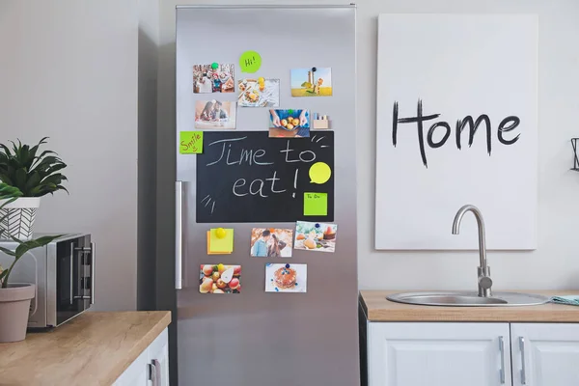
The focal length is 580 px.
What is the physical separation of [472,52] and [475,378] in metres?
1.44

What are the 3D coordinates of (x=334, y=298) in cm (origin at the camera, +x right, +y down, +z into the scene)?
(16, 38, 212)

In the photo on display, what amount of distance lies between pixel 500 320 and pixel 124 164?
1551 millimetres

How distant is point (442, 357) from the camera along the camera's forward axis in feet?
6.96

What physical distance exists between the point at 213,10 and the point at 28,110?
0.87 metres

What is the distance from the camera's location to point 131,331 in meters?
1.70

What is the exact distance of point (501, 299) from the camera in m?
2.37

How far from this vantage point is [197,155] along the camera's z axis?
2143 mm

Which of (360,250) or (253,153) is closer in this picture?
(253,153)

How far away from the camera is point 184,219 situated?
7.00ft

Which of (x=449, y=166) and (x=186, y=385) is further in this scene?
(x=449, y=166)

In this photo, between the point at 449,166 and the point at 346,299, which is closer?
the point at 346,299

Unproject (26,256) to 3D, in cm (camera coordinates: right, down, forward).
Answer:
(-77, 18, 171)

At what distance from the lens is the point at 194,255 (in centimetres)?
213

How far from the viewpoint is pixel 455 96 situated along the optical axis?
2674 mm

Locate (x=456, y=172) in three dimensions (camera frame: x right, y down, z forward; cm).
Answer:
(76, -9, 266)

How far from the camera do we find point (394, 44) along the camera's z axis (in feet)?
8.82

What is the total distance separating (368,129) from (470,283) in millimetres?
849

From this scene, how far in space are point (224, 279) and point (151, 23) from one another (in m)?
1.27

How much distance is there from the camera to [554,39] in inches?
107

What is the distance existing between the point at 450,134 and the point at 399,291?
0.75 metres
